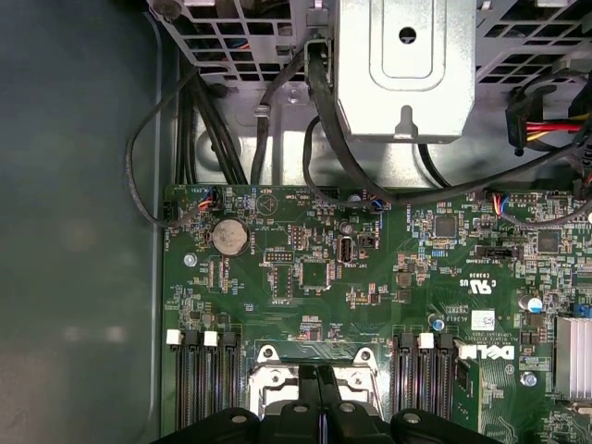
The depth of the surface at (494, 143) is 0.221 metres.
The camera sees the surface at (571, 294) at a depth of 0.205 metres.
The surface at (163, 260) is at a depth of 0.215 metres.
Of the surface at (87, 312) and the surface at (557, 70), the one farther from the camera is the surface at (557, 70).
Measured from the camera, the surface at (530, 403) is 0.206 metres away.
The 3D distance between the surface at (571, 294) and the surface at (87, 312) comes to 0.247 metres.
